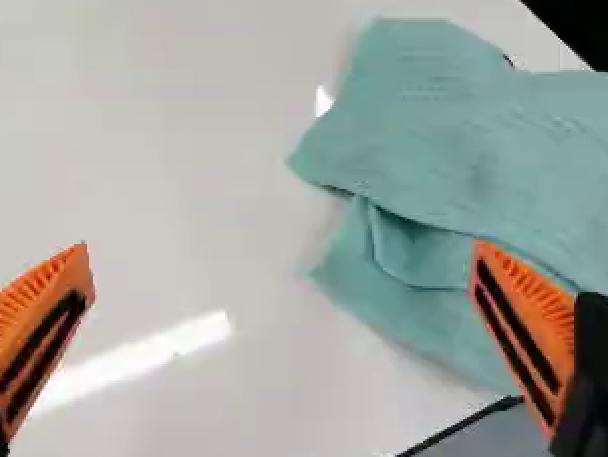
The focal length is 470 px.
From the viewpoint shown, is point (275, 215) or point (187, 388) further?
point (275, 215)

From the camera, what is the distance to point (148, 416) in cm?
23.7

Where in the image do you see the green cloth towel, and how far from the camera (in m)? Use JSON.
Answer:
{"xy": [507, 144], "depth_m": 0.280}

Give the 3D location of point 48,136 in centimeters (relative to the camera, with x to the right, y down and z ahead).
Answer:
(-16.9, -6.0, 29.8)

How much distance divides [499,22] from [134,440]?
14.74 inches

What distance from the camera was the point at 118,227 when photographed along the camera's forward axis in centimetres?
27.5

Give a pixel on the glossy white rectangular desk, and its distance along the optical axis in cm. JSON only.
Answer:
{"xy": [58, 94], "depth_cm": 31.3}

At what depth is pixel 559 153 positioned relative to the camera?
0.899 feet

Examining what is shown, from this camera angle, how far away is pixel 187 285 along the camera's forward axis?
26.3 cm

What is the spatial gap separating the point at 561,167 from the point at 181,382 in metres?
0.231

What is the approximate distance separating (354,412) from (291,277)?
0.236ft

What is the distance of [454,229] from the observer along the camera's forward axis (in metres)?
0.257

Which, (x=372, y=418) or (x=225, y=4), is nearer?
(x=372, y=418)

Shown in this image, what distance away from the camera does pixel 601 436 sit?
12.1cm

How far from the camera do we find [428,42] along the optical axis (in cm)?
32.2

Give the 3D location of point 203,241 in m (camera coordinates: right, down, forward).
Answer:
(-0.058, 0.007, 0.274)

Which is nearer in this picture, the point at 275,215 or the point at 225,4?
the point at 275,215

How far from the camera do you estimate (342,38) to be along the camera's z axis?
0.351 metres

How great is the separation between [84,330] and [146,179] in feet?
0.303
